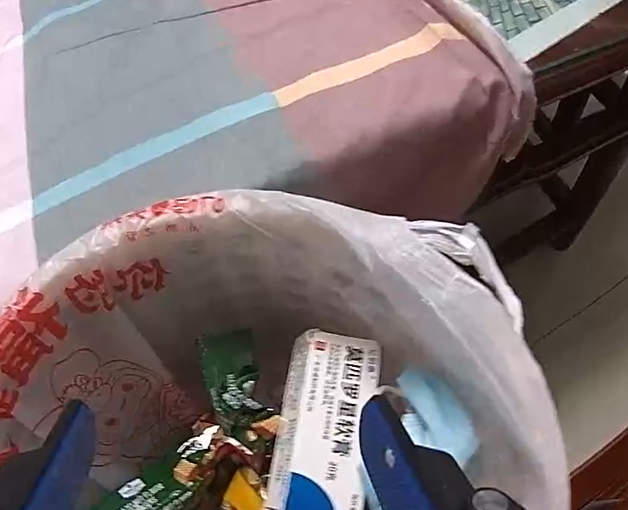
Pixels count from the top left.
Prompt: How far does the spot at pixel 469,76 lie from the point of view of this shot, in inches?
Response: 10.5 inches

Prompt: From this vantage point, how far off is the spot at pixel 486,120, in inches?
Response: 10.7 inches

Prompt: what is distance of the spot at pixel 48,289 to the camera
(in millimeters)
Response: 215 millimeters

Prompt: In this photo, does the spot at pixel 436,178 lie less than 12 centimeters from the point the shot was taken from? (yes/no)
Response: no

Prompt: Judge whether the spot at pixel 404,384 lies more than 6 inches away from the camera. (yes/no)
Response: yes

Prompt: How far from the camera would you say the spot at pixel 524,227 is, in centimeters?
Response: 71.5 centimeters

